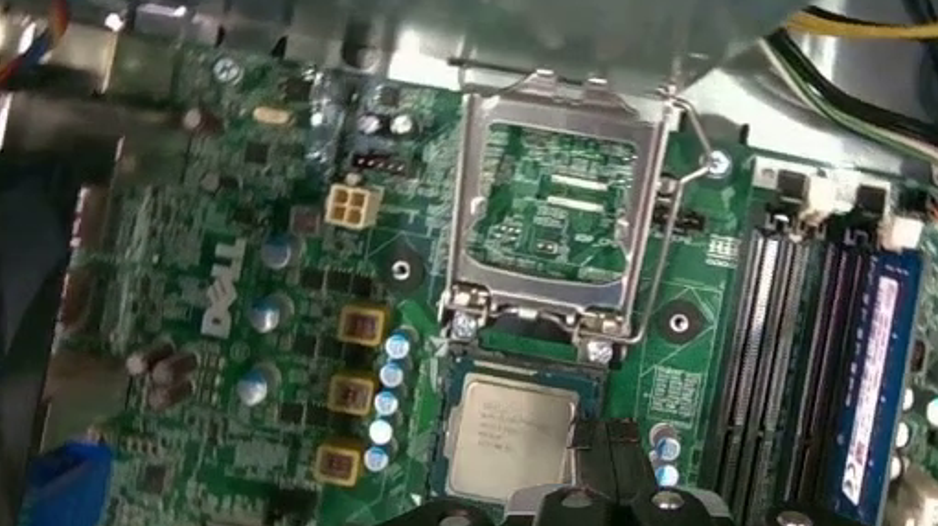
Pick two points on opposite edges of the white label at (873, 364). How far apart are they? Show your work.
Actual size ≈ 5.4 cm
Endpoints: (849, 498), (889, 279)
Size in the image = sqrt((889 - 849)^2 + (498 - 279)^2) = 223 px
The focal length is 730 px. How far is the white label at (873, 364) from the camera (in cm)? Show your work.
Distance = focal length * actual size / size in the image = 730 * 5.4 / 223 = 17.7 cm
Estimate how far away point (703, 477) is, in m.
0.193
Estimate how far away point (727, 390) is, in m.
0.192
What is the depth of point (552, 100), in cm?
17.2
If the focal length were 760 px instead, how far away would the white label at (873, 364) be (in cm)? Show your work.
Distance = focal length * actual size / size in the image = 760 * 5.4 / 223 = 18.4 cm
